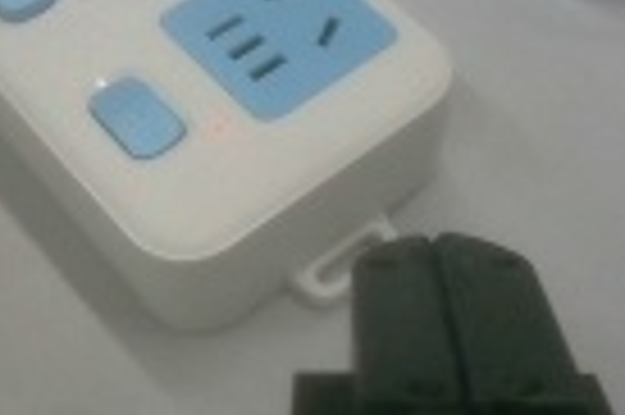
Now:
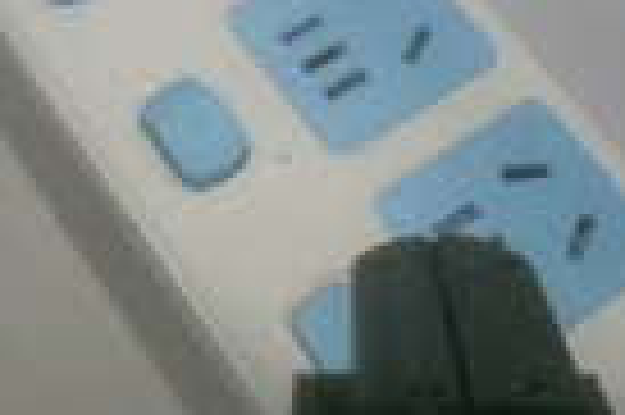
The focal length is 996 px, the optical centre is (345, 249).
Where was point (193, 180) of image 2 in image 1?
[9, 15]
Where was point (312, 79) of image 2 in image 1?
out of view
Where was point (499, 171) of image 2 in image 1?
out of view
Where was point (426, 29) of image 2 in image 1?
out of view
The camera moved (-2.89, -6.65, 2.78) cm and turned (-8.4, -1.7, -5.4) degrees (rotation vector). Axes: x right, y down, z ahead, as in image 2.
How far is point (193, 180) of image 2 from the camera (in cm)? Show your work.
In image 1: (9, 15)
Lens distortion: small
Corrected for the turn = (9, 15) rotated by (8.4, 1.7, 5.4) degrees = (57, -174)
Disparity in y = -174 - 180 = -354 px
Pixels from centre = -174 - 249 = -423 px
Depth = (focal length * move down - pixels from centre * move ahead) / disparity = (996 * (-6.65) - (-423) * 2.78) / (-354) = (-6623.4 - (-1175.94)) / (-354) = -5447.46 / (-354) = 15.4 cm
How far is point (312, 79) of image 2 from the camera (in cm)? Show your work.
In image 1: out of view, so can't triangulate
Depth ≈ 16.2 cm
